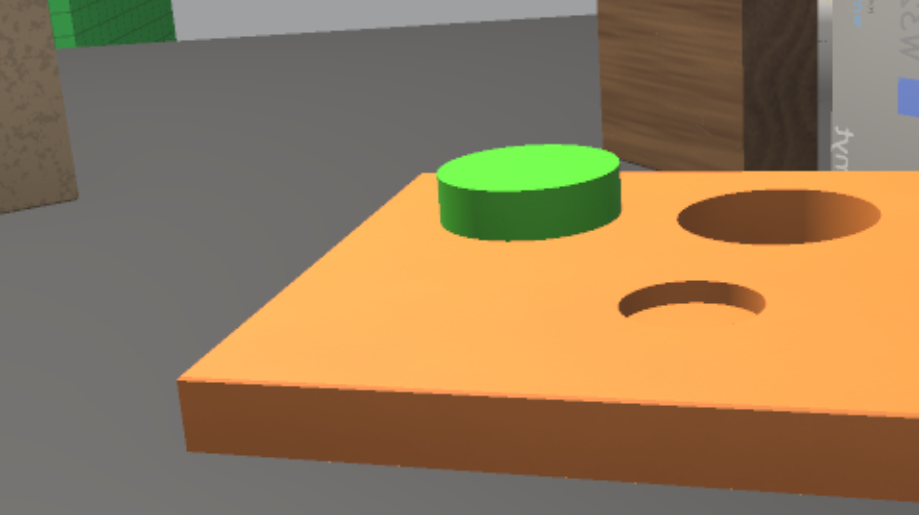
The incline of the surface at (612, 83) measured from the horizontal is 90 deg.
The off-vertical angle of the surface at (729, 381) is 90 deg.
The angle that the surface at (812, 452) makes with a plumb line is 0 deg.
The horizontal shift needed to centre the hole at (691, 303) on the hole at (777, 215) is 2.1 inches.
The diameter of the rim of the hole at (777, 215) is 1.5 inches.
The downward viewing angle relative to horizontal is 17 deg.
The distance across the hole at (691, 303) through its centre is 1.0 inches.
